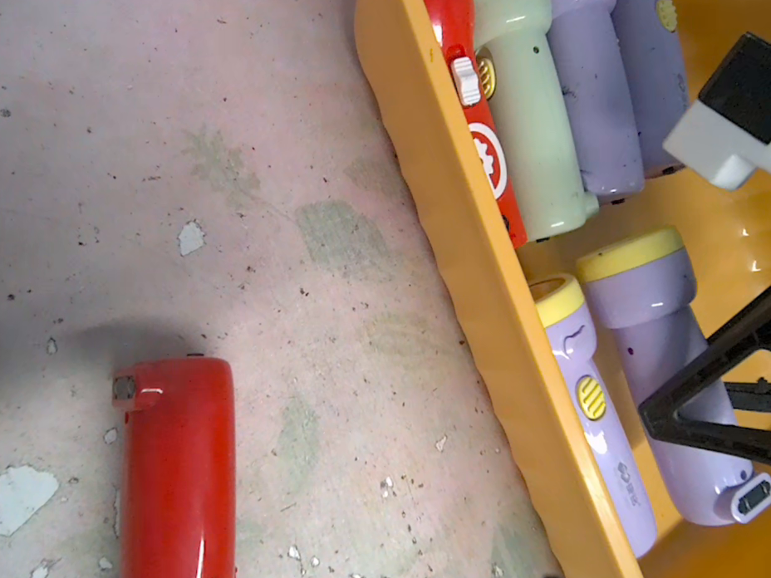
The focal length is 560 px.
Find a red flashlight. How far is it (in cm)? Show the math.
Position in the image: (175, 395)
Endpoints: (119, 533), (234, 538)
Size in the image = sqrt((234 - 119)^2 + (538 - 533)^2) = 115 px
Actual size ≈ 3.5 cm
Depth = focal length * actual size / size in the image = 560 * 3.5 / 115 = 17.0 cm
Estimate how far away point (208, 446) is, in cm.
18.0
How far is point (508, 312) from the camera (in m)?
0.20
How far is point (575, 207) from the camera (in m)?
0.25
